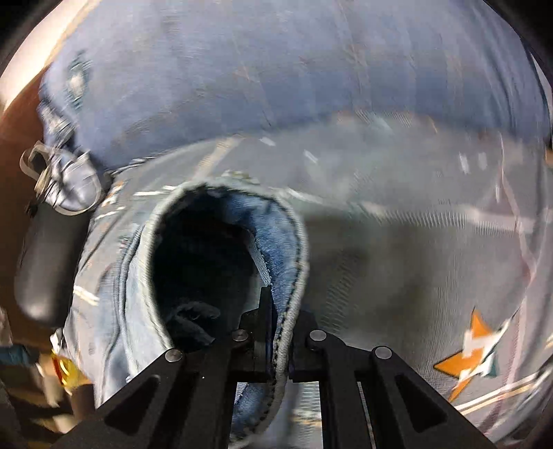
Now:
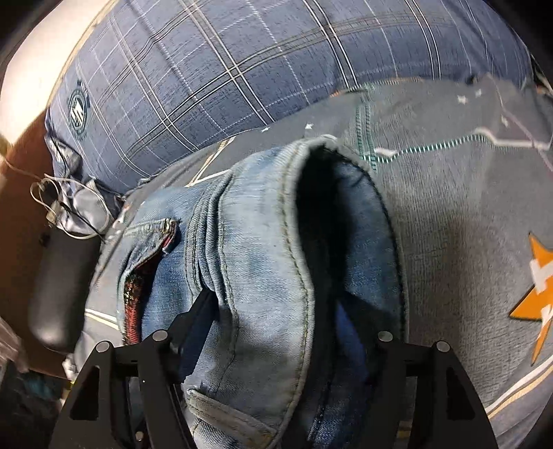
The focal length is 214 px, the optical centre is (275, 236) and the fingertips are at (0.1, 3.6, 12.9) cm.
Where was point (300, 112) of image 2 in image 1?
[303, 131]
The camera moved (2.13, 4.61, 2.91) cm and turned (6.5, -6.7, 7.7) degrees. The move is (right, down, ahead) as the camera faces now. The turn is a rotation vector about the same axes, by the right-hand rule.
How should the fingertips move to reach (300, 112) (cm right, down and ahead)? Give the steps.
Match in image 1: (303, 131)
Lens distortion: too large to triangulate
Estimated depth ≈ 25.0 cm
Right of the camera ≈ 3.4 cm
Down from the camera ≈ -16.5 cm
Offset = (right, down, depth) − fingertips = (3.4, -16.5, 25.0) − (0.1, 3.6, 12.9) = (3.3, -20.1, 12.1) cm
Between the fingers? no
